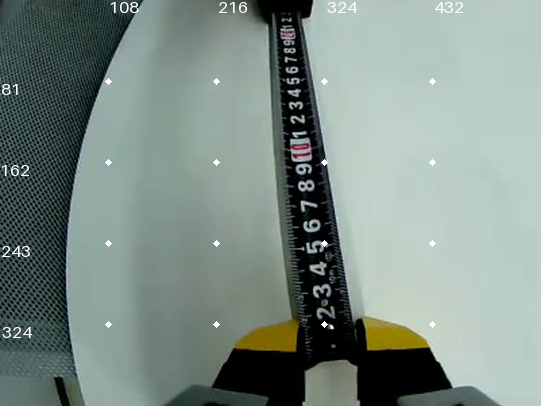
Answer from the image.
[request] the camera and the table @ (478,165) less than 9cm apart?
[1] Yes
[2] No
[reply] 2
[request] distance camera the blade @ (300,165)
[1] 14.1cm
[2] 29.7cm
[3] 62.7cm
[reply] 1
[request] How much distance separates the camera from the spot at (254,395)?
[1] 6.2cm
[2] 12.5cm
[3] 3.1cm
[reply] 1
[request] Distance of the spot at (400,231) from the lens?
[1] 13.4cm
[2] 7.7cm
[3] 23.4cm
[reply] 1
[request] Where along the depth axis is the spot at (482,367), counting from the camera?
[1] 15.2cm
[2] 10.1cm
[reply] 2
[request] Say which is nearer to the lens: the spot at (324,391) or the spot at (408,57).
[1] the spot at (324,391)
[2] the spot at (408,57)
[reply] 1
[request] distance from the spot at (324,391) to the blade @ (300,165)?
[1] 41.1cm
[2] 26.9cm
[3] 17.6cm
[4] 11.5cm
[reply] 4
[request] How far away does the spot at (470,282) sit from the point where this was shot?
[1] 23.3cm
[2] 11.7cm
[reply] 2
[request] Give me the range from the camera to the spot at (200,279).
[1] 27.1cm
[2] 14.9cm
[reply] 2
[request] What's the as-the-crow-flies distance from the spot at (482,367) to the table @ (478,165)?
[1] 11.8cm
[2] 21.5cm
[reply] 1
